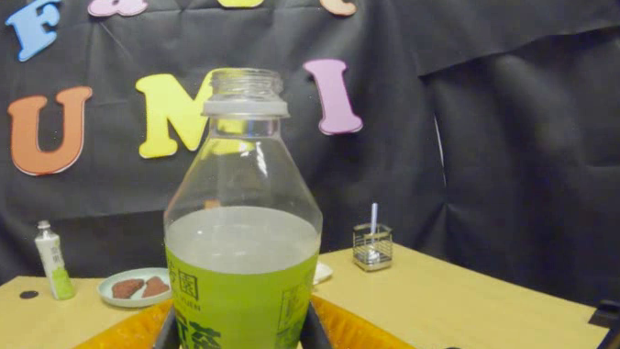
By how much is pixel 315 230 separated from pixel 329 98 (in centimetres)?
89.6

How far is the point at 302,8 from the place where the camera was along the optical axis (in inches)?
36.84

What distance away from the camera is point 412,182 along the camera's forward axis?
102.3 cm

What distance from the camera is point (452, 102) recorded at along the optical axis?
97.5 cm

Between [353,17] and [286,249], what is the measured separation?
118.4 cm

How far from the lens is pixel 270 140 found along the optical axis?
0.358 ft

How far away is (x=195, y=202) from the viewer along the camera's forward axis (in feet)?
0.316

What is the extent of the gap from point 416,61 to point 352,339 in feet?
3.962

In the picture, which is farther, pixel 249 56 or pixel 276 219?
pixel 249 56

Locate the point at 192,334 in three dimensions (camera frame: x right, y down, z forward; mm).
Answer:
(-43, 75, 96)

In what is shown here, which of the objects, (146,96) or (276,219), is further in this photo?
(146,96)

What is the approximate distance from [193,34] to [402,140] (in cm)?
82.5

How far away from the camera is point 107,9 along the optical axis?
69.0 cm

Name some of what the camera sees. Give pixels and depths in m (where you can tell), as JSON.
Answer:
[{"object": "pale plate", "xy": [136, 287], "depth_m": 0.528}, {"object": "clear bottle", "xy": [241, 275]}, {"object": "wire holder", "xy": [371, 244]}, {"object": "wooden table", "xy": [466, 311]}]

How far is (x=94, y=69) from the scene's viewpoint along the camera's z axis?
69.6cm

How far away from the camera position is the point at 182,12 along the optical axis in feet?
2.603

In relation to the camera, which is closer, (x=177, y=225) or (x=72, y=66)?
(x=177, y=225)

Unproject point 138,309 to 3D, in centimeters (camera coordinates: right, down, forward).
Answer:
(-31.8, 31.1, 44.7)
